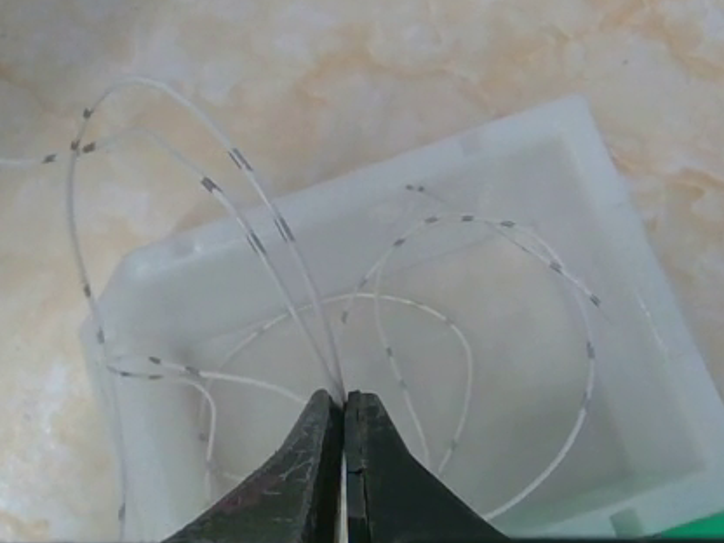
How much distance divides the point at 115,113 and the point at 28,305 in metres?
0.089

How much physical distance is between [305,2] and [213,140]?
0.073 metres

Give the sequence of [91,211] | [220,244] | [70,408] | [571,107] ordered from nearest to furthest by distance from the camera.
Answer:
1. [571,107]
2. [220,244]
3. [70,408]
4. [91,211]

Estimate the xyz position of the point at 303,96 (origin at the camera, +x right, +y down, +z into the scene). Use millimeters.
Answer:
(-24, -72, 317)

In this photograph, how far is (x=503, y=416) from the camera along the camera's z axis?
0.269 meters

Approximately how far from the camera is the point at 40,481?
0.285m

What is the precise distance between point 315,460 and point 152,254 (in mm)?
151

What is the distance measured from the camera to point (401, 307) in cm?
28.6

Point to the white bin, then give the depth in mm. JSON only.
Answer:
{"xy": [660, 408], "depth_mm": 197}

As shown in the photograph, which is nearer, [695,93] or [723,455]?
[723,455]

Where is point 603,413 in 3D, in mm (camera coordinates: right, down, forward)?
(86, 51, 265)

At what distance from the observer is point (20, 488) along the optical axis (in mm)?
285

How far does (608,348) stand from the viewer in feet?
0.887

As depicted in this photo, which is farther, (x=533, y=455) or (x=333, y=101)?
(x=333, y=101)

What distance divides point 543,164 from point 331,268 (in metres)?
0.099

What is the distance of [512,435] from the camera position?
0.876 feet

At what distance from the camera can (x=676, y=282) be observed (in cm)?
27.8

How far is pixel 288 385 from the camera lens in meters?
0.283
